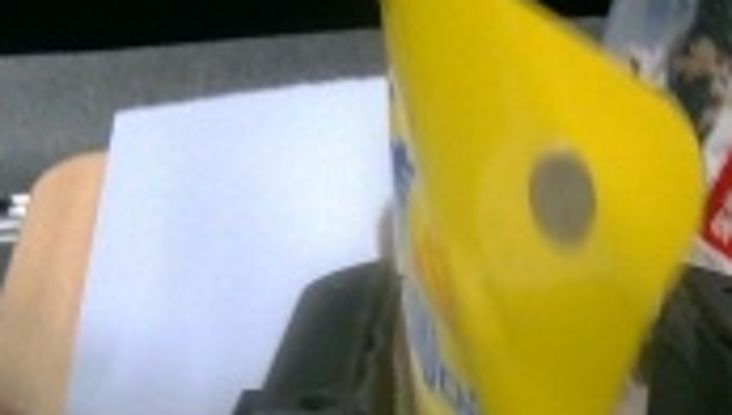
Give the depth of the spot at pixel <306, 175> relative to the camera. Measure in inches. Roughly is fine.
About 15 in.
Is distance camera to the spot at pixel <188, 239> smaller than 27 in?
Yes.
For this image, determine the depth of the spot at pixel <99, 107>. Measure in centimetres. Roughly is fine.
Looks like 154 cm.
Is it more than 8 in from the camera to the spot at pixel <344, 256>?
Yes.
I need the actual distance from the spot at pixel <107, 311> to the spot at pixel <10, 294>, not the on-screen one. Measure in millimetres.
Approximately 59 mm.
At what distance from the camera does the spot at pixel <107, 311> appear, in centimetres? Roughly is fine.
About 34 cm.
